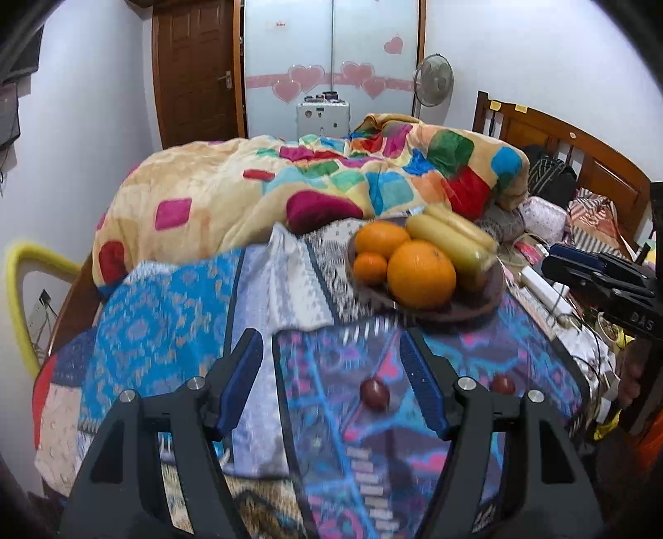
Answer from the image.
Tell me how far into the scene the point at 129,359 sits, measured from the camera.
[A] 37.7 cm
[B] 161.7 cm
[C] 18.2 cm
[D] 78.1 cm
[C] 18.2 cm

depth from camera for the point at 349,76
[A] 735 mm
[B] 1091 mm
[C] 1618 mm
[C] 1618 mm

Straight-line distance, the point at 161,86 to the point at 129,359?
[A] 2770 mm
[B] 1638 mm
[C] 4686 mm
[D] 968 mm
[A] 2770 mm

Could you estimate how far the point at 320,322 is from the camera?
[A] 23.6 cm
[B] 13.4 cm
[A] 23.6 cm

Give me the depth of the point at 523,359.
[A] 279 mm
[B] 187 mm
[B] 187 mm

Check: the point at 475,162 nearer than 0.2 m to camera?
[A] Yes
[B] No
[B] No

